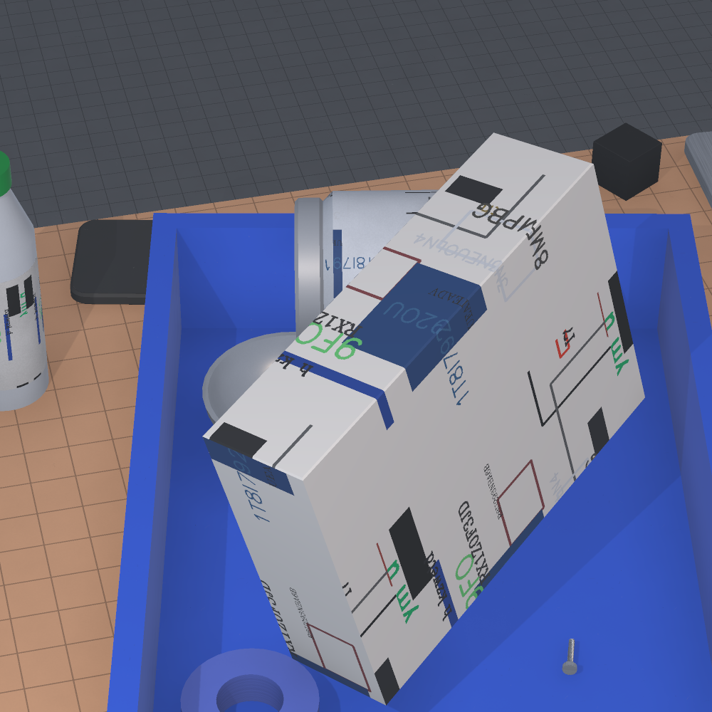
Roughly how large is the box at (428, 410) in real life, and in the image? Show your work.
True size: about 24.4 cm
Endpoints: (269, 600), (602, 205)
Apparent size = sqrt((602 - 269)^2 + (600 - 205)^2) = 517 px
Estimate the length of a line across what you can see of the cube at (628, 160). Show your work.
True size: about 4.1 cm
Endpoints: (611, 131), (644, 188)
Apparent size = sqrt((644 - 611)^2 + (188 - 131)^2) = 66 px
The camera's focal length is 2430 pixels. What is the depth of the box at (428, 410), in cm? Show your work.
Depth = focal length * true size / apparent size = 2430 * 24.4 / 517 = 114.7 cm
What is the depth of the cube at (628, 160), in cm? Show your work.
Depth = focal length * true size / apparent size = 2430 * 4.1 / 66 = 151.0 cm
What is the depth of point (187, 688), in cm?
115.6
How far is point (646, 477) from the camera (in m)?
1.300
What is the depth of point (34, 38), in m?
3.101
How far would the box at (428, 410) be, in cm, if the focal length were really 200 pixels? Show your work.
Depth = focal length * true size / apparent size = 200 * 24.4 / 517 = 9.4 cm
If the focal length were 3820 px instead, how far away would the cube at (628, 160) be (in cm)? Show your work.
Depth = focal length * true size / apparent size = 3820 * 4.1 / 66 = 237.3 cm
